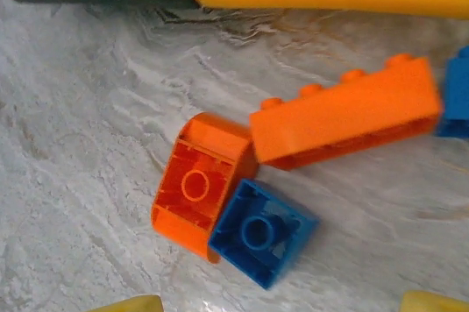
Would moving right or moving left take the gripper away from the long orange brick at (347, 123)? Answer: left
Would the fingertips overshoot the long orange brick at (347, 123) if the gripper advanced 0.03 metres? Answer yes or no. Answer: No
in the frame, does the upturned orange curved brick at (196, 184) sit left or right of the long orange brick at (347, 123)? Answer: left
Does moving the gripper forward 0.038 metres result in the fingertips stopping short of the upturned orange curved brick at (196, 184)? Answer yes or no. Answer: Yes
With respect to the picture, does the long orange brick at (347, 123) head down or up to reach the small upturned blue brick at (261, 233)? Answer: down
